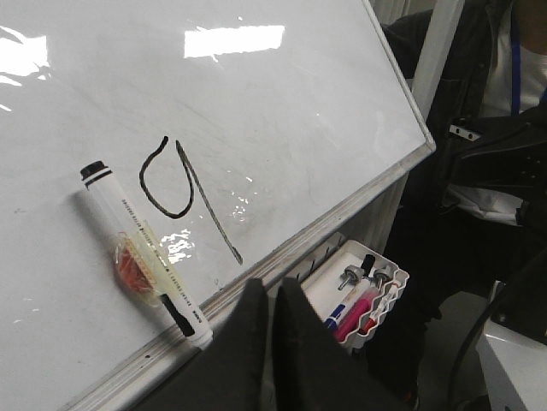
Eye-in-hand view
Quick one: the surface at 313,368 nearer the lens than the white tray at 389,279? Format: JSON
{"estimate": true}

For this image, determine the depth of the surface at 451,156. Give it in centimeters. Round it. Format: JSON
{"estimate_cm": 31}

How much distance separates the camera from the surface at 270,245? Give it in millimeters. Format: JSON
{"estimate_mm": 342}

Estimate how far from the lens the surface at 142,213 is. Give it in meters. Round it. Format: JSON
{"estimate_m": 0.27}

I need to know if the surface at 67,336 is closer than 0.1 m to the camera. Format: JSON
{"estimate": false}

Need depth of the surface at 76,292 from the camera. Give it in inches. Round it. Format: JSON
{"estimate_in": 9}

